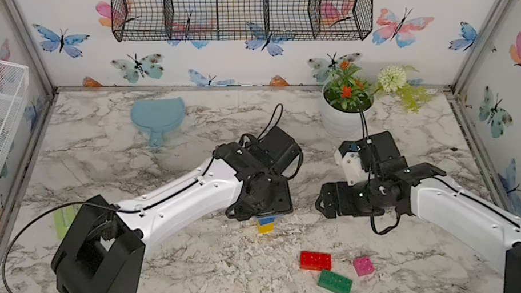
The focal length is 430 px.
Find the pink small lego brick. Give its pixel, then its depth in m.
(364, 265), 0.886 m
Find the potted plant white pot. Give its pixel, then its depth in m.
(347, 98), 1.016 m
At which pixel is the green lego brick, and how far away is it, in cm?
(339, 285), 86.4 cm
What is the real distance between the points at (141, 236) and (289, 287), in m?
0.50
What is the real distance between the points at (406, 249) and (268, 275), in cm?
30.3
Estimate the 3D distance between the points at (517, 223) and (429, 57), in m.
0.77
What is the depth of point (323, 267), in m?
0.89
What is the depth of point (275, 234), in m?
0.95
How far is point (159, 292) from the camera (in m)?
0.87
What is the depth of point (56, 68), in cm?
121.8
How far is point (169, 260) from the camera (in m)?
0.91
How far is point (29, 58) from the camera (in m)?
1.15
